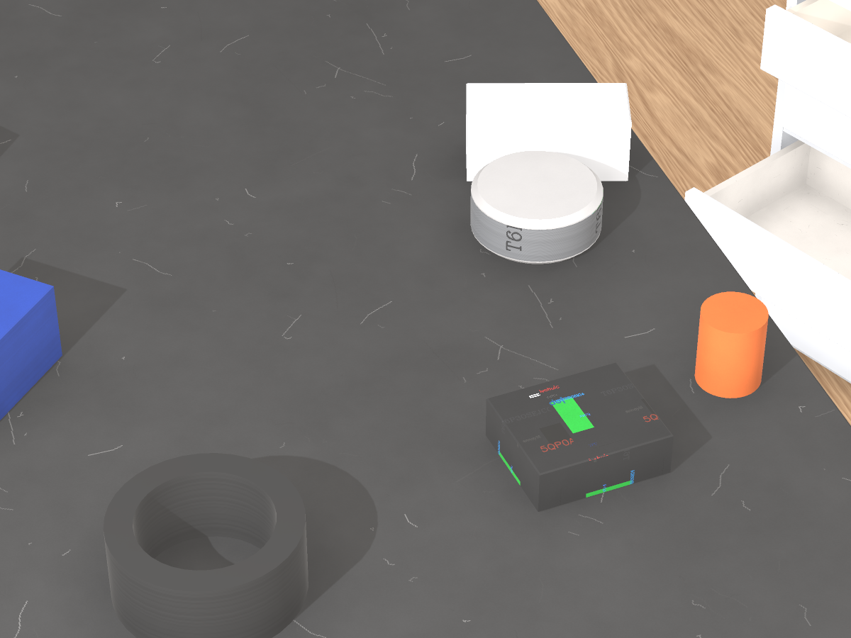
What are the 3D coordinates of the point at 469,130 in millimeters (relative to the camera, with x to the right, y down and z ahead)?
(29, -124, 1548)

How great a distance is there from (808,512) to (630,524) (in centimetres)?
10.0

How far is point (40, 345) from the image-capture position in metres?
1.402

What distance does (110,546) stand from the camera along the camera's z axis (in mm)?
1232

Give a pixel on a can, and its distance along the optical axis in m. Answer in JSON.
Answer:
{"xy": [536, 207], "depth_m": 1.492}

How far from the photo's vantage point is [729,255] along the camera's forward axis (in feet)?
7.418

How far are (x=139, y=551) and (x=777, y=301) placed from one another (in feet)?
3.686

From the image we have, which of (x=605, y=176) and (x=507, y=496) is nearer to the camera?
(x=507, y=496)

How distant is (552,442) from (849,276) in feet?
3.322

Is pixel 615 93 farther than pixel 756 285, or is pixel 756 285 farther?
pixel 756 285

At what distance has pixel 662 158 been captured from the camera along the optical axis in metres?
2.752

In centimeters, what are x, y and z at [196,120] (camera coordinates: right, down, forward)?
(-15.9, -13.7, 163.3)

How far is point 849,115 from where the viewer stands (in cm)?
219.1

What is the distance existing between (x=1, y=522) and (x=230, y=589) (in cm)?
17.5

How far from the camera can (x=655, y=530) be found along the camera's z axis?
131.0 centimetres

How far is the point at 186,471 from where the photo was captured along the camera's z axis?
1.278m

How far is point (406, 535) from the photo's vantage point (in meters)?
1.308

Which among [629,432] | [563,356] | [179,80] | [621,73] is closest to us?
[629,432]
